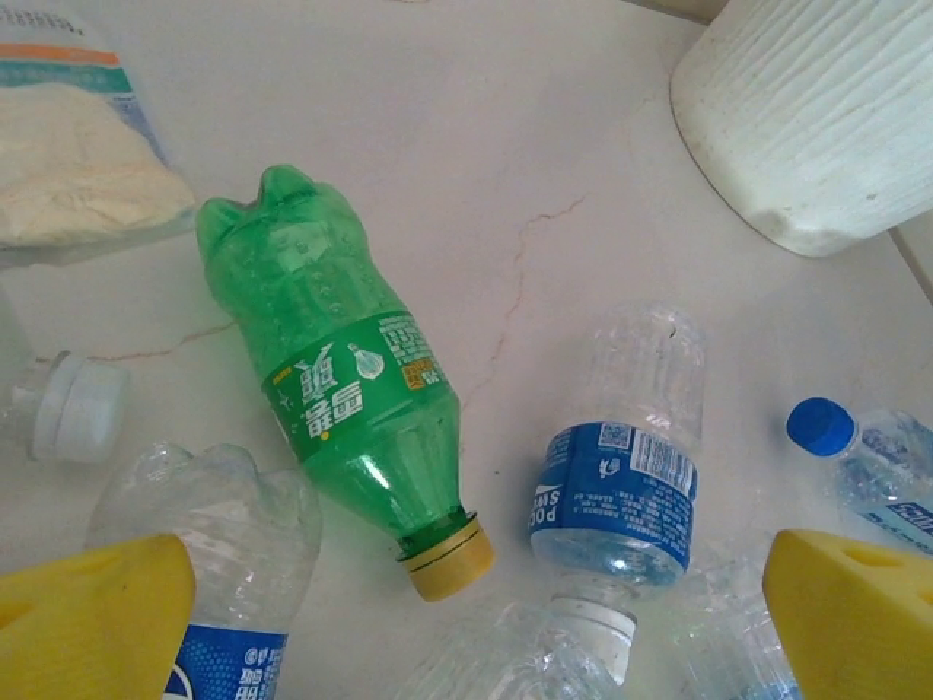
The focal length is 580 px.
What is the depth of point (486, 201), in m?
0.325
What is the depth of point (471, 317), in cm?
28.7
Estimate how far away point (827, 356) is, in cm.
42.4
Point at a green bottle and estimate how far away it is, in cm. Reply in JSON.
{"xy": [365, 401], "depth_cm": 18.0}
